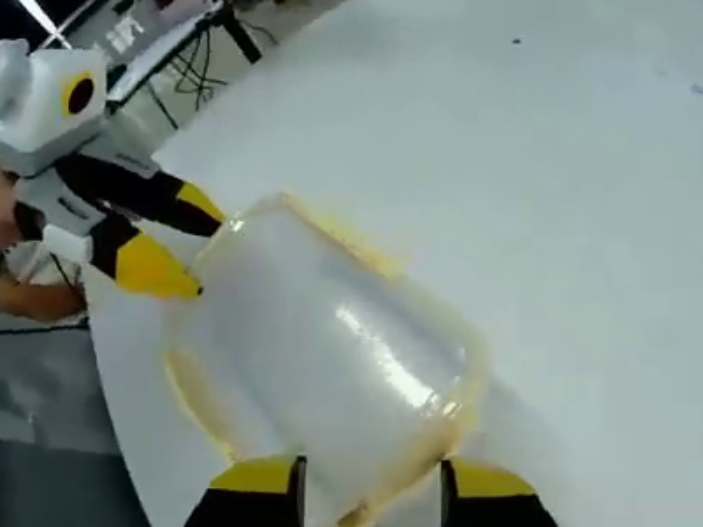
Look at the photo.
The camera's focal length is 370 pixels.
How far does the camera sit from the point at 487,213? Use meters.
Roughly 0.243 meters

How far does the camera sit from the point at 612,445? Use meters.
Roughly 0.136 meters

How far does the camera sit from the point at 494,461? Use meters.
Roughly 0.159 meters

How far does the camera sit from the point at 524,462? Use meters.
Roughly 0.152 meters

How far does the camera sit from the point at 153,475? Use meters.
Roughly 0.236 meters

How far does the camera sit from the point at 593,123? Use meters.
Roughly 0.247 meters

